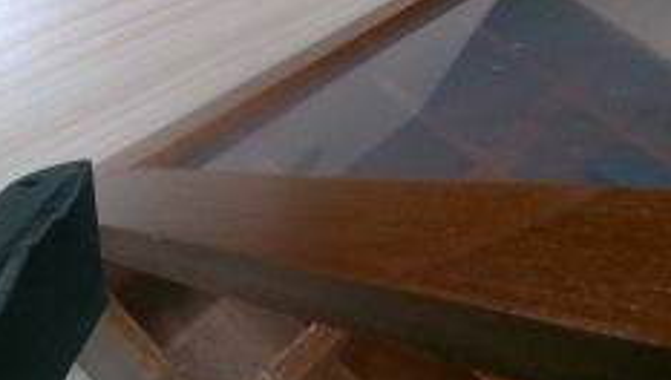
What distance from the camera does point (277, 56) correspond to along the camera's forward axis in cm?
30.1

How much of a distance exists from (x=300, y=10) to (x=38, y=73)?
139 millimetres

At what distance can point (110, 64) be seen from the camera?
0.27 m

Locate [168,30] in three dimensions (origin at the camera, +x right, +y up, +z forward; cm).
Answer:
(-8.0, 7.7, 29.0)

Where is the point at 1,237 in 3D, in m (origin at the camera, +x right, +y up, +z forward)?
(-0.040, -0.006, 0.072)

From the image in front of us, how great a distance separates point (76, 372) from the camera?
0.19 metres

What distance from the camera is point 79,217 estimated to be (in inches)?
3.22

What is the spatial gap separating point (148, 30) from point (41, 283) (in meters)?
0.24

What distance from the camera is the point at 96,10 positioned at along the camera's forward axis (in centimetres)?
28.4

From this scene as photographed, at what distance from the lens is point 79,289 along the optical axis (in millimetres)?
82

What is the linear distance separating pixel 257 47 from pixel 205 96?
44mm

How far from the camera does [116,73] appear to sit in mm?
265

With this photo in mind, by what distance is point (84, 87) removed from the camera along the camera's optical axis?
25.5cm

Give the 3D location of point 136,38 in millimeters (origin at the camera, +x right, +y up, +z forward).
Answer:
(-93, 71, 281)

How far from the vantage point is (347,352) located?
0.702ft
